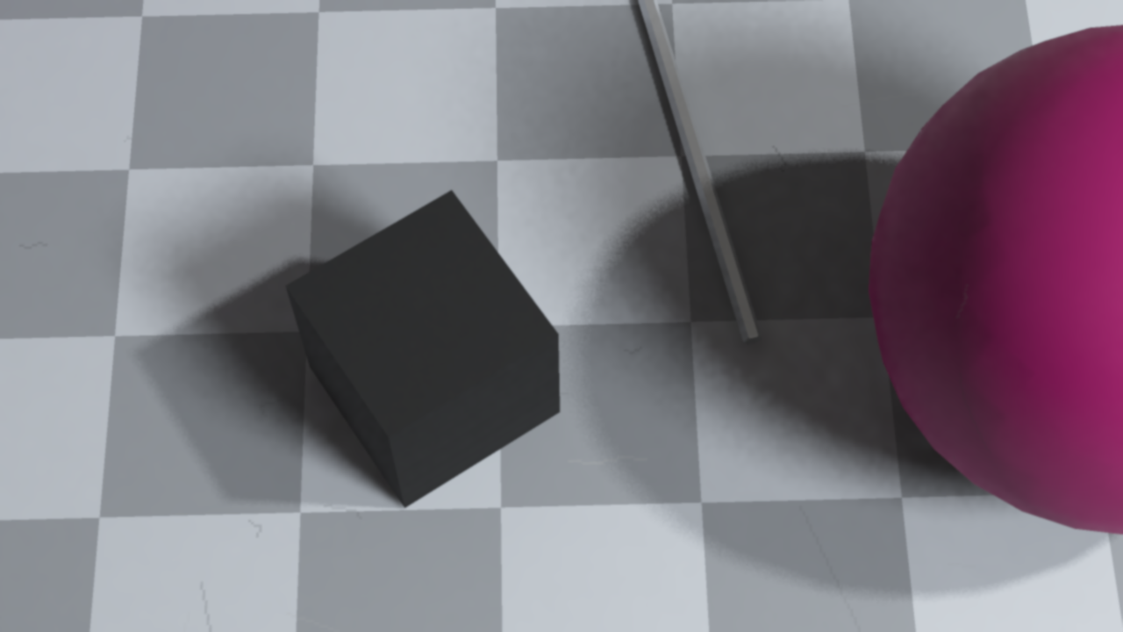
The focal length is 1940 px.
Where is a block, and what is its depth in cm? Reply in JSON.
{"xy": [428, 347], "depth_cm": 28.7}
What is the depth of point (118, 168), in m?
0.34
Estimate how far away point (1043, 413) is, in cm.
25.7
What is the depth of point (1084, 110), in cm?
25.7
